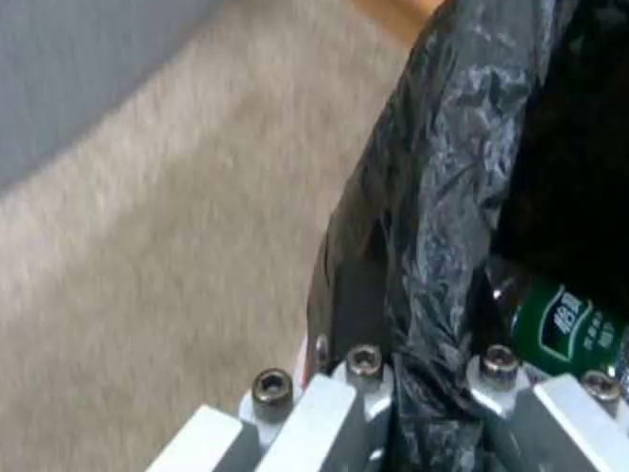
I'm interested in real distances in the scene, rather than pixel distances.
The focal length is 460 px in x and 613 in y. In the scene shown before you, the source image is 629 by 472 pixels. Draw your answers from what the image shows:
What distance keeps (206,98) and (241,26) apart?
0.103m

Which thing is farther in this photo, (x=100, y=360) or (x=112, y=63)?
(x=112, y=63)

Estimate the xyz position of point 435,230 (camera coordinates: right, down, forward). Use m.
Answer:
(0.025, -0.001, 0.094)

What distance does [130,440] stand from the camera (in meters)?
0.389

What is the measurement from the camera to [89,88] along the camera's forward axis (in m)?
0.471

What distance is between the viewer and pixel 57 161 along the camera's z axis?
48.2 centimetres

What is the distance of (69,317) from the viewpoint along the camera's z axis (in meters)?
0.422

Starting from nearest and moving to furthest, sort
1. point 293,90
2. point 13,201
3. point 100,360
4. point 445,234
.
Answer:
point 445,234 < point 100,360 < point 13,201 < point 293,90

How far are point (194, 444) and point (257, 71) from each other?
0.533 m

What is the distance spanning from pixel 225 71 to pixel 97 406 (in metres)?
0.316

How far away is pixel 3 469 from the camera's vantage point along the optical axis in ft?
1.201

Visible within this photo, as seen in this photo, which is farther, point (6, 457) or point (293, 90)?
point (293, 90)

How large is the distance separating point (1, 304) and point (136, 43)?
224 mm

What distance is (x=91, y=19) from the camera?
433mm

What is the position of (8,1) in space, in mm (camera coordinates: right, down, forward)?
(-226, -131, 367)

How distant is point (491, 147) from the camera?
9.4cm

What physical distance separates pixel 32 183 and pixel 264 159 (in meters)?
0.224

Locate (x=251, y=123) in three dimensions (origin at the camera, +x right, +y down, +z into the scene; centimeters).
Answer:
(-7.1, -9.8, 54.5)

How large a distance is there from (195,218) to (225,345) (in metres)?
0.110

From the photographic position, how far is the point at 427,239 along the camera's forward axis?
3.71 inches

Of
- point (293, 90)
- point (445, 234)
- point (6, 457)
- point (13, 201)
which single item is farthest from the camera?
point (293, 90)

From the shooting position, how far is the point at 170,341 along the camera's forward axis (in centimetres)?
42.8
